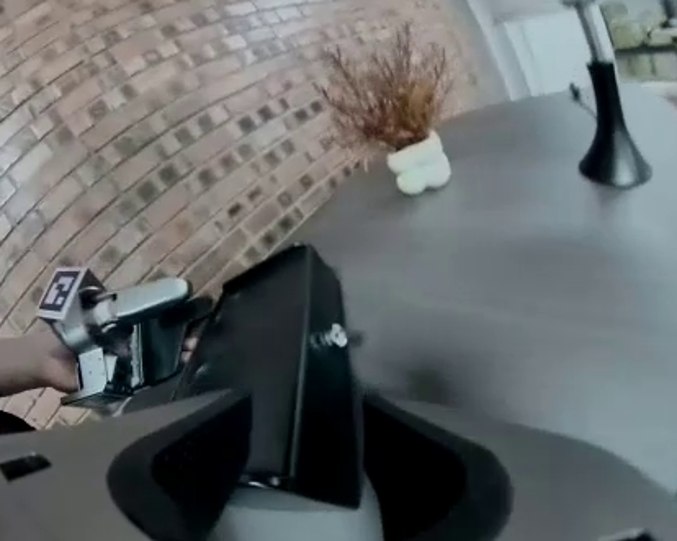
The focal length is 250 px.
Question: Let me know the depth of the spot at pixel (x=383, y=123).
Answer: around 13.4 in

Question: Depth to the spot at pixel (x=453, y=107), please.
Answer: around 54.0 in

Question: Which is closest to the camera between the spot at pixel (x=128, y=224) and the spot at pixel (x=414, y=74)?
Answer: the spot at pixel (x=414, y=74)

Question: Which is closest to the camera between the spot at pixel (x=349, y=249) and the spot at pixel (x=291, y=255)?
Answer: the spot at pixel (x=291, y=255)

